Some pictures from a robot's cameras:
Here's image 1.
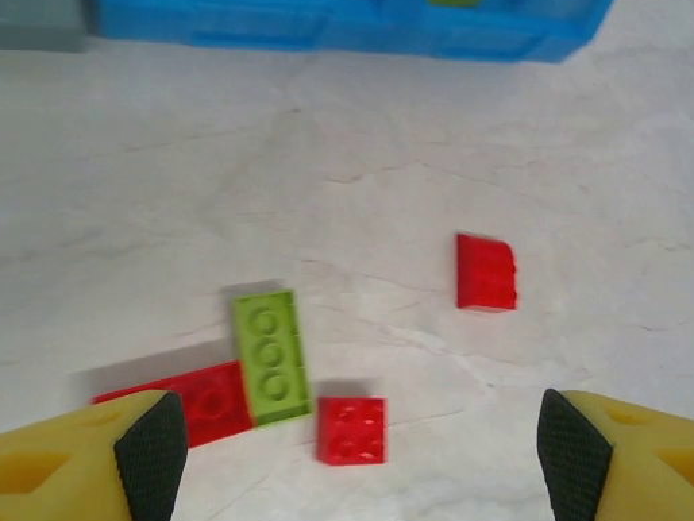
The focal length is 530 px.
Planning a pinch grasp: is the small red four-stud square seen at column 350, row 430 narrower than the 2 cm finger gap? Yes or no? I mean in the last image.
no
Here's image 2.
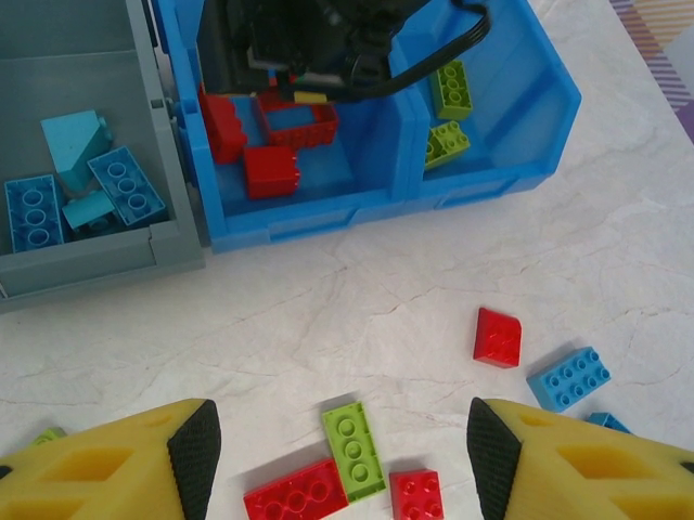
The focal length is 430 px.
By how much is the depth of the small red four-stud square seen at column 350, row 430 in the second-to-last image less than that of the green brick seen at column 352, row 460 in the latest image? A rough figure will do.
4 cm
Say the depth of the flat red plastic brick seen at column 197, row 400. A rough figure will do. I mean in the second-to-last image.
roughly 24 cm
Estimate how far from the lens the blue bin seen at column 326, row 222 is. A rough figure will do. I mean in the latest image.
roughly 33 cm
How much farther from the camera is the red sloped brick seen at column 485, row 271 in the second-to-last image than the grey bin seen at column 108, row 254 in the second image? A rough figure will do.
5 cm
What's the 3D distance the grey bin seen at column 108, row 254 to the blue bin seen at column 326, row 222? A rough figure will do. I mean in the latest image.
roughly 15 cm
